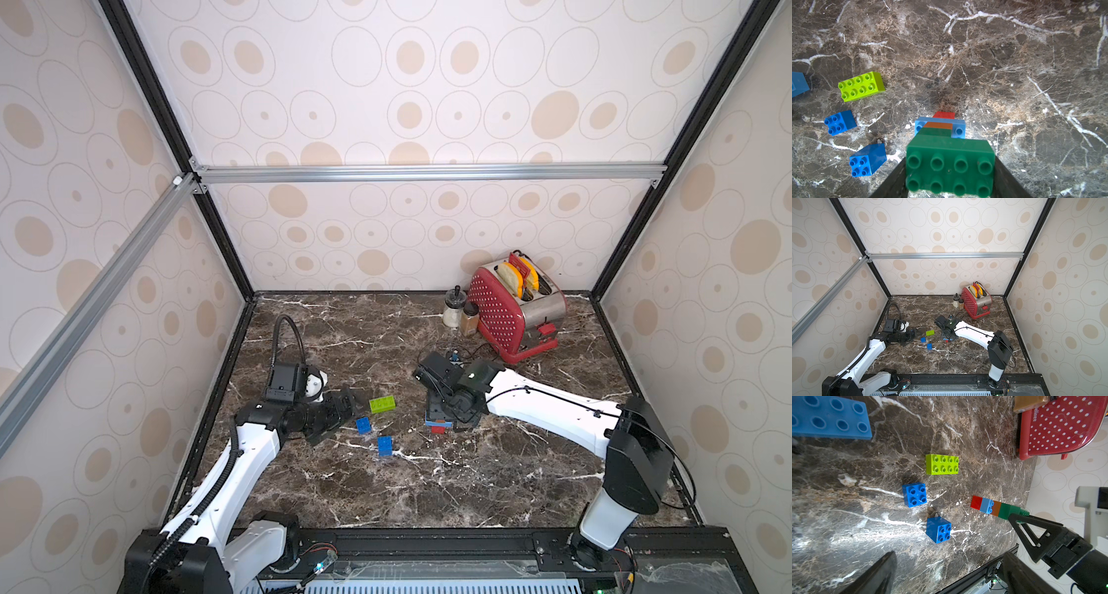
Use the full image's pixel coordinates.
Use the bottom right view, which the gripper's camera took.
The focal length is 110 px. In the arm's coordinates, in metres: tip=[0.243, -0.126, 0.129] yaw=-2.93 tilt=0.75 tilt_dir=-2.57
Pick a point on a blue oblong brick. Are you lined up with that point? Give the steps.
Blue oblong brick: pixel (829, 416)
Where the gripper would land if lowered straight down: (900, 514)
Gap right in the picture: about -0.061 m
Gap up in the picture: about 0.115 m
Picture right, in the arm's axes = (cos(yaw), sin(yaw)) = (cos(-2.93), sin(-2.93)) = (-0.978, -0.210)
Picture up, in the arm's axes = (-sin(yaw), cos(yaw)) = (0.210, -0.978)
Move = gap right * picture right + gap up * picture up = -0.061 * (-0.978, -0.210) + 0.115 * (0.210, -0.978) = (0.084, -0.100) m
Goal = tip + move = (0.243, -0.126) + (0.084, -0.100) = (0.327, -0.226) m
Distance to move = sqrt(0.084^2 + (-0.100)^2) = 0.131 m
Lined up (within 0.02 m)? 0.131 >= 0.02, so no
